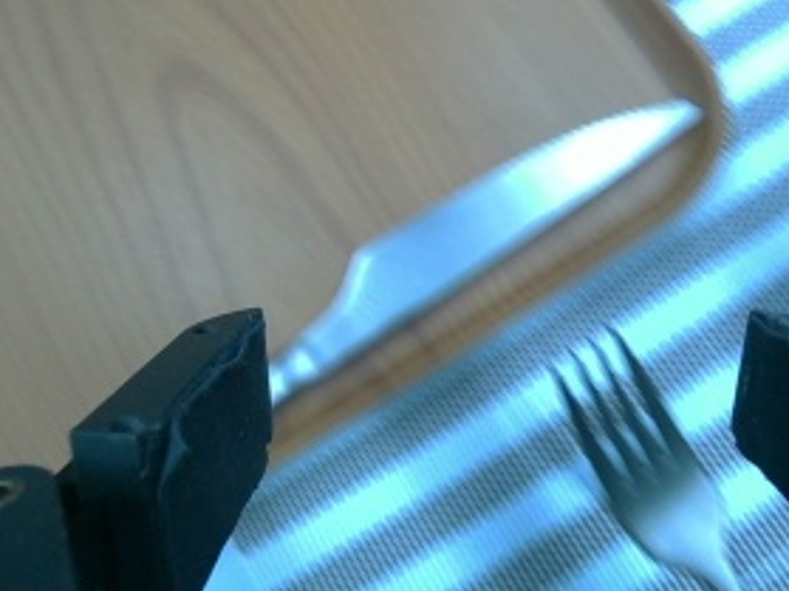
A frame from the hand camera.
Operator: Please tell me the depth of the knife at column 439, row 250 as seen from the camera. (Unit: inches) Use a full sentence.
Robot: From the viewpoint of this photo, the knife at column 439, row 250 is 6.3 in away.
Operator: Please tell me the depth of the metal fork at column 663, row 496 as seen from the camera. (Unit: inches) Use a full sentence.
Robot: From the viewpoint of this photo, the metal fork at column 663, row 496 is 5.9 in away.
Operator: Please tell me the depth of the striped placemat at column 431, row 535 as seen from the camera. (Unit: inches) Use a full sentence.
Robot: From the viewpoint of this photo, the striped placemat at column 431, row 535 is 6.0 in away.
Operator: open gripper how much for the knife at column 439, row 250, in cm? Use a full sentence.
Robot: The real width of the knife at column 439, row 250 is roughly 2.0 cm.
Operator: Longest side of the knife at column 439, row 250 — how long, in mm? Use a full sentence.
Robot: The span of the knife at column 439, row 250 along its longest direction is 117 mm.
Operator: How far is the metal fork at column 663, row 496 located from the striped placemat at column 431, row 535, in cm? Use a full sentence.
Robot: The straight-line distance between the metal fork at column 663, row 496 and the striped placemat at column 431, row 535 is 5.8 cm.
